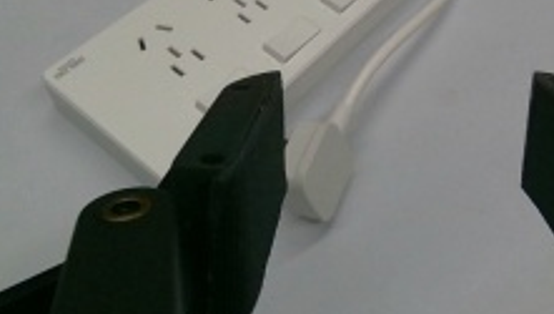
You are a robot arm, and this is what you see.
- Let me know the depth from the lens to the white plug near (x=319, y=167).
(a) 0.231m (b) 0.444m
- a
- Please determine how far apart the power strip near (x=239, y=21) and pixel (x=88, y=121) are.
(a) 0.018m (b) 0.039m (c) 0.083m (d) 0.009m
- c
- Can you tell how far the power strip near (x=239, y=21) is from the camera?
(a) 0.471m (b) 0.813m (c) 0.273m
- c
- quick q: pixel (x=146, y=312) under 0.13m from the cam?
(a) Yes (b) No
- a
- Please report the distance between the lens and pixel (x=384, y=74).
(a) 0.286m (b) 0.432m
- a
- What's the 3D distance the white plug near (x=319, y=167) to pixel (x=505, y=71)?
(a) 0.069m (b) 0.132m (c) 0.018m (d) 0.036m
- b
